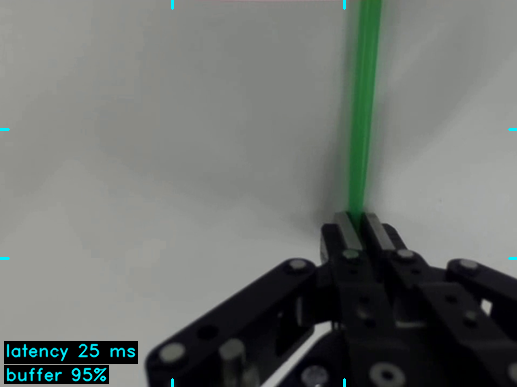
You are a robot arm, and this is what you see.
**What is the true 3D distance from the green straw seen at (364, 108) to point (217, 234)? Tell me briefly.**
roughly 8.8 cm

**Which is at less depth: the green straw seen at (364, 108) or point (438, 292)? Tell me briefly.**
Point (438, 292) is nearer.

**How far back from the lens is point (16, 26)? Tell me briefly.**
15.7 cm or so.

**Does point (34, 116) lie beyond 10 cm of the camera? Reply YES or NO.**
YES

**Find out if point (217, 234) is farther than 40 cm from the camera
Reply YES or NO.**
NO

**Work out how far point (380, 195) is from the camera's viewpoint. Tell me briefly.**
16.2 cm from the camera.

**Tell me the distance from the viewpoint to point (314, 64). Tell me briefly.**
Somewhere near 14.8 cm.

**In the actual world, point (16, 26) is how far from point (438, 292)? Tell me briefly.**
roughly 18.4 cm

